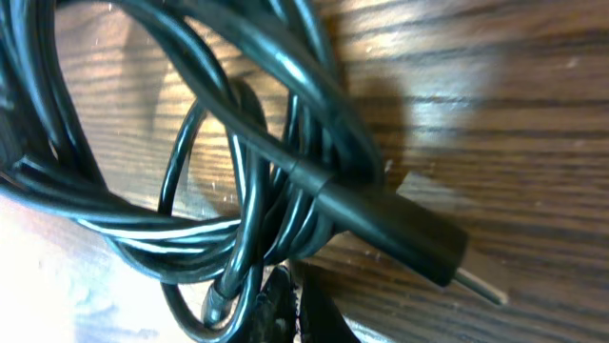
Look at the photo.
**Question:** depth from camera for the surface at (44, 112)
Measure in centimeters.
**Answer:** 8.7 cm

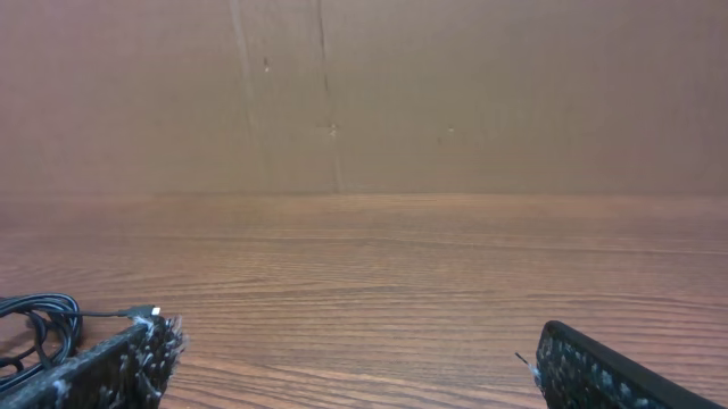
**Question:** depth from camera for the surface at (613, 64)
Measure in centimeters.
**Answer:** 49.8 cm

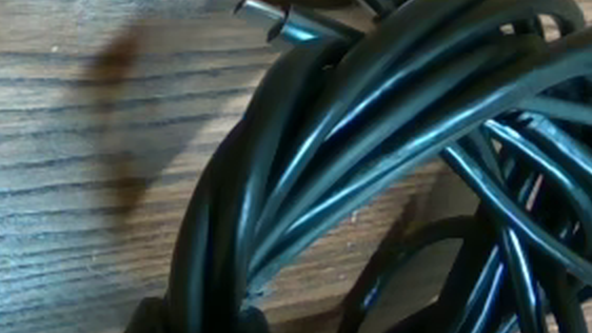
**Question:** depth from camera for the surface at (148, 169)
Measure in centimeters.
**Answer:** 13.0 cm

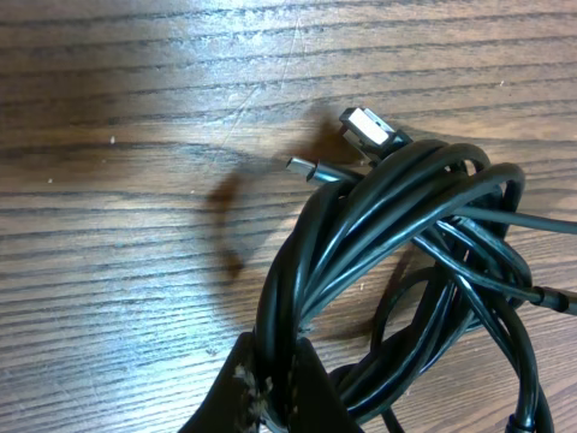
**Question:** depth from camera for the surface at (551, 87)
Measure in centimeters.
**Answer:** 15.4 cm

